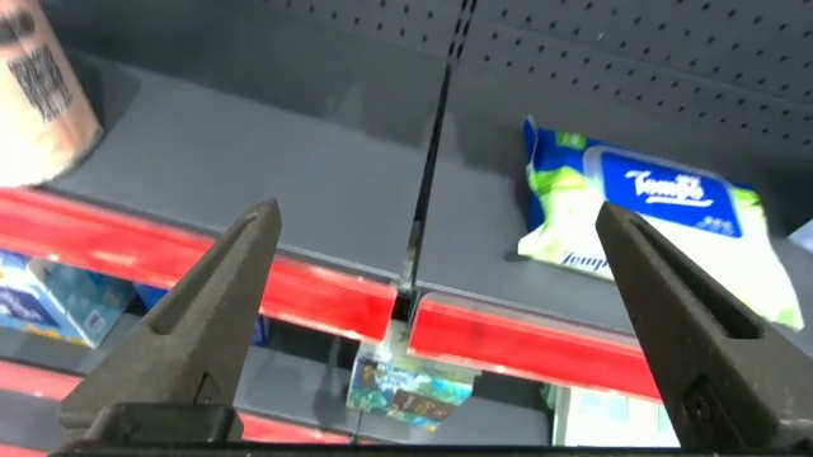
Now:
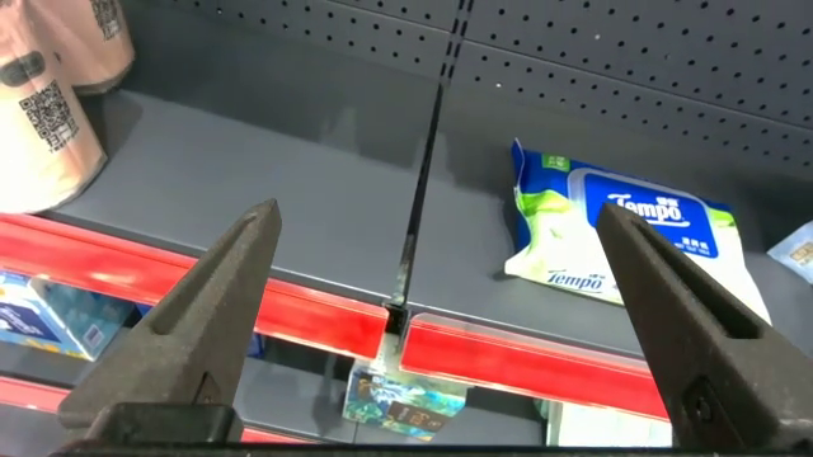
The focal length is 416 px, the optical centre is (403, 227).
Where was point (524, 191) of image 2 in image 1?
[537, 169]
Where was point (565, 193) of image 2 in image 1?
[581, 171]
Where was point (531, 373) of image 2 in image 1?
[545, 357]
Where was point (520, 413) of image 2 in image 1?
[526, 402]
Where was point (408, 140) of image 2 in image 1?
[416, 118]
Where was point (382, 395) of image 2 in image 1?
[388, 383]
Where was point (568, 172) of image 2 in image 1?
[583, 150]
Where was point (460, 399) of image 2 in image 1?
[467, 387]
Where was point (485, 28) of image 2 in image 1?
[496, 5]
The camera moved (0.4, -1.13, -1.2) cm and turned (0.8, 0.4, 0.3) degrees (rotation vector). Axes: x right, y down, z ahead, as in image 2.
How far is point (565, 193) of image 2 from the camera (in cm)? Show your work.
Same point in image 1: (581, 171)
Lens distortion: small
Without the rotation = (581, 171) rotated by (-0.8, -0.4, -0.3) degrees = (577, 176)
Parallax in y = 176 − 193 = -17 px
Pixels from centre = 176 − 227 = -51 px
Depth = (focal length × move down − pixels from centre × move ahead) ÷ parallax = (416 × (-1.13) − (-51) × (-1.2)) ÷ (-17) = (-470.08 − 61.2) ÷ (-17) = -531.28 ÷ (-17) = 31.3 cm
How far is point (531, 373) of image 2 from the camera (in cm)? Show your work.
Same point in image 1: (545, 357)
Lens distortion: small
Without the rotation = (545, 357) rotated by (-0.8, -0.4, -0.3) degrees = (543, 362)
Parallax in x = 543 − 531 = 12 px
Pixels from centre = 543 − 403 = 140 px
Depth = (focal length × move right − pixels from centre × move ahead) ÷ parallax = (416 × 0.4 − 140 × (-1.2)) ÷ 12 = (166.4 − (-168)) ÷ 12 = 334.4 ÷ 12 = 27.9 cm
